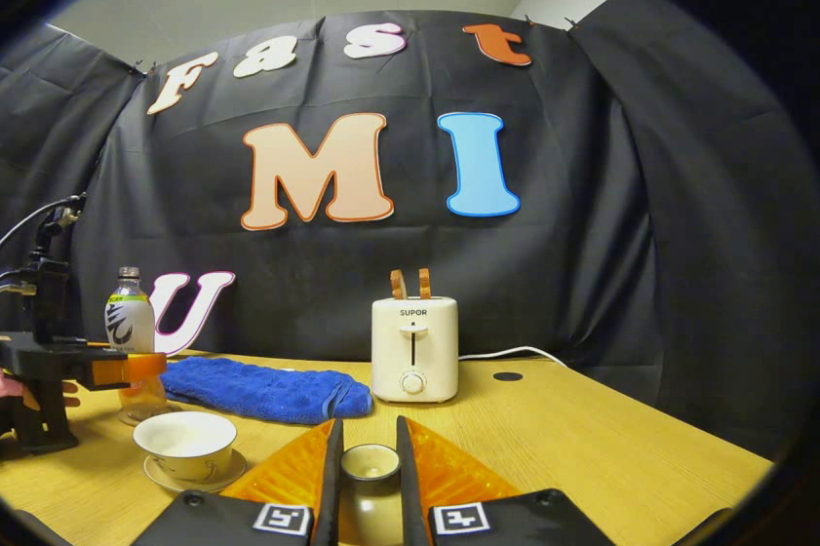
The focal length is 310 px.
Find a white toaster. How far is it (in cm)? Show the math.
Location: (414, 359)
Edge pixels: (371, 349), (457, 349)
Apparent span = 457 − 371 = 86 px
True span ≈ 12.5 cm
Depth = focal length × true span ÷ apparent span = 310 × 12.5 ÷ 86 = 45.1 cm
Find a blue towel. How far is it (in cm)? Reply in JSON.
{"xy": [310, 398], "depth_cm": 39.5}
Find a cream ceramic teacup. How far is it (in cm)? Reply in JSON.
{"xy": [184, 439], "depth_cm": 20.9}
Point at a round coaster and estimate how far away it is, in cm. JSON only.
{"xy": [237, 468], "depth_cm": 21.4}
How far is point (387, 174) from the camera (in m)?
0.682
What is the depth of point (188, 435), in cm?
21.4
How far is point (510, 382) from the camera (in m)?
0.494
